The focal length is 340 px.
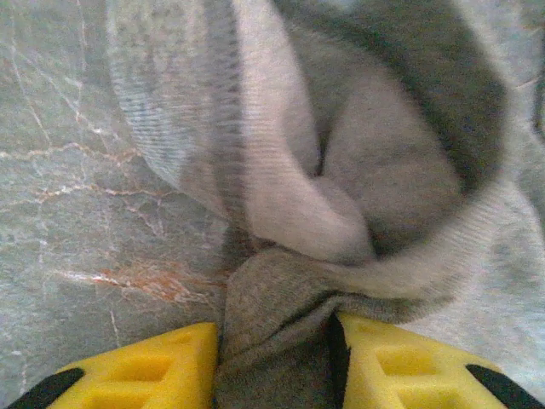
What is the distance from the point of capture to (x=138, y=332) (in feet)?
0.30

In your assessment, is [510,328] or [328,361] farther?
[510,328]

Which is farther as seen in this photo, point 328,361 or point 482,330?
point 482,330

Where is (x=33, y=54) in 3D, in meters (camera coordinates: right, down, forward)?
(-0.058, -0.037, 0.082)

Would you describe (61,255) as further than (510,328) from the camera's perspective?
No

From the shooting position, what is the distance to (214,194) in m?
0.09

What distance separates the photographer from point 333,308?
0.294 feet

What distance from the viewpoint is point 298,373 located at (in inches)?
3.62

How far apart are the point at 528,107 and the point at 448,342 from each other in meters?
0.10

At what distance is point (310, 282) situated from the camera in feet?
0.28

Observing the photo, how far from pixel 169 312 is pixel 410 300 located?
0.215 feet

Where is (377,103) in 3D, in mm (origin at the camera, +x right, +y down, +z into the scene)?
(32, -30, 99)

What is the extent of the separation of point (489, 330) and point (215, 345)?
109mm

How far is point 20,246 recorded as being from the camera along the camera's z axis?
8.2 centimetres

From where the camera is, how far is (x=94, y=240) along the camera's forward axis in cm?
8.7

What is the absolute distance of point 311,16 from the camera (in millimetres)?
99

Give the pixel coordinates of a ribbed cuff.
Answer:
(256,170)

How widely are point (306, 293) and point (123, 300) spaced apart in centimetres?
4.9
